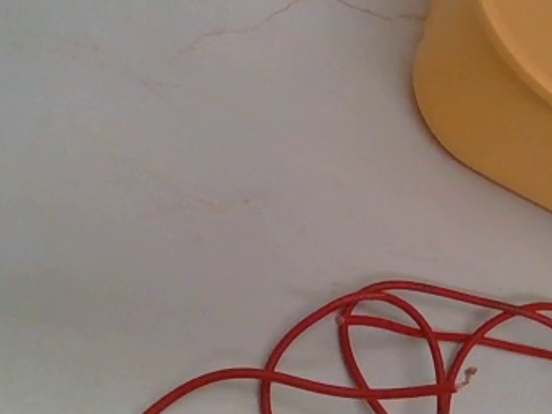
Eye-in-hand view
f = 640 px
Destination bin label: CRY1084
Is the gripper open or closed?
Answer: Can't tell; no gripper is visible.
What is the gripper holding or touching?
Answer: Can't tell; the gripper isn't in view.
Range to the surface at 47,105? Reply in plain English.
Answer: Roughly 21.7 cm from the viewpoint.
depth of the table located at 15,130
Reply in plain English.
Answer: 21.0 cm.
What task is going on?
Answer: Unclear, possibly handling the red cord.
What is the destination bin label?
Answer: The destination bin label is CRY1084.
